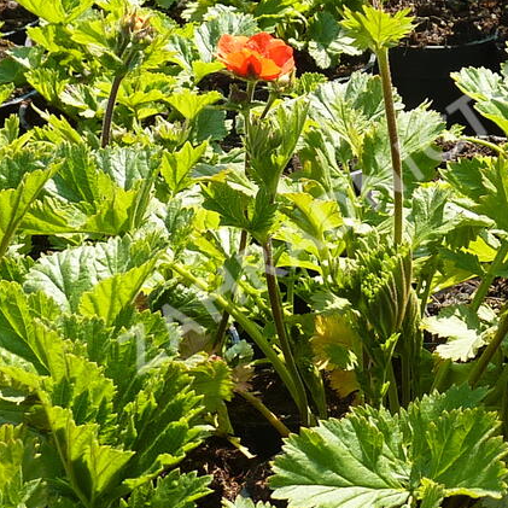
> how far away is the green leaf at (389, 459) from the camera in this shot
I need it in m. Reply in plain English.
It's 0.576 m away.
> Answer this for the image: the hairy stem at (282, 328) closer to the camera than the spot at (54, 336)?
No.
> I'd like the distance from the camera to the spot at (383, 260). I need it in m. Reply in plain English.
Looks like 0.639 m.
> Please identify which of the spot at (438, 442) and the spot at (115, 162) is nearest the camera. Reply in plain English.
The spot at (438, 442) is closer.
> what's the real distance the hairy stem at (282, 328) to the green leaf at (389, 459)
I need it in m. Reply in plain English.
approx 0.112 m
